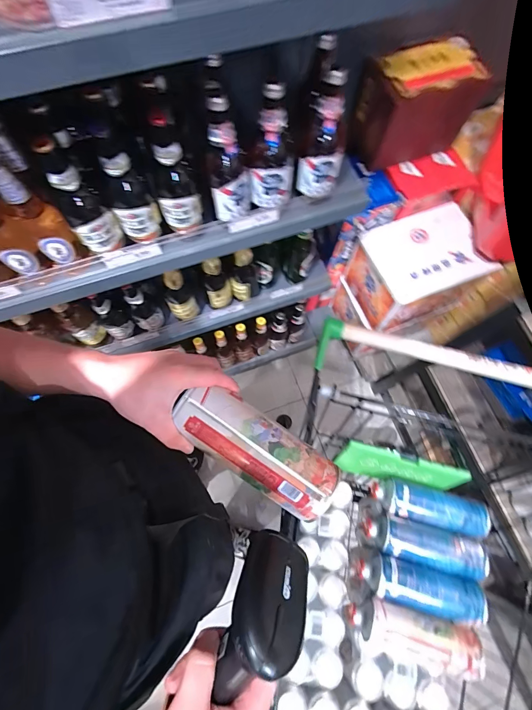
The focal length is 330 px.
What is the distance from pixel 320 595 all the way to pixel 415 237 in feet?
3.232

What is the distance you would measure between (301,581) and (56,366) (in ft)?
1.056

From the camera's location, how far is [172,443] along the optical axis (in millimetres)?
386

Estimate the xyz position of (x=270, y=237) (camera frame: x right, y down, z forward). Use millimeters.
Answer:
(10, -242, 682)

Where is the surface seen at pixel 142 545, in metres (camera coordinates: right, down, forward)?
(-0.116, 0.178, 0.312)

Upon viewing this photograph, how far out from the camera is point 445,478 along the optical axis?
72.5 centimetres

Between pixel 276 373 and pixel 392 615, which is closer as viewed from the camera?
pixel 392 615

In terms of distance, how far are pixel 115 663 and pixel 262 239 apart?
64.7 cm

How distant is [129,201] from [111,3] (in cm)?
25.4

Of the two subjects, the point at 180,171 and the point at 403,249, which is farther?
the point at 403,249

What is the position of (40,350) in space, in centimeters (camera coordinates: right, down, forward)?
(-24.2, -0.4, 35.6)

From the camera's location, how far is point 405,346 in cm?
54.1

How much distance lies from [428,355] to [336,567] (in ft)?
1.762

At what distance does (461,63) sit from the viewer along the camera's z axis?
0.800 m

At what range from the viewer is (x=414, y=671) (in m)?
0.681

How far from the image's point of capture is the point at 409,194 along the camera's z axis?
102.6 centimetres

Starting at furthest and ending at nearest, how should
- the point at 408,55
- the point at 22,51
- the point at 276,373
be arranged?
the point at 276,373 > the point at 408,55 > the point at 22,51

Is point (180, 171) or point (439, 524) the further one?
point (439, 524)

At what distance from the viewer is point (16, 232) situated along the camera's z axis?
0.533 meters

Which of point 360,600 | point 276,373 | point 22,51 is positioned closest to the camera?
point 22,51

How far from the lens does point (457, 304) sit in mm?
1192

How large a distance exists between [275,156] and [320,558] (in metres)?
0.833

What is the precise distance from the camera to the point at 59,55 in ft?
1.020
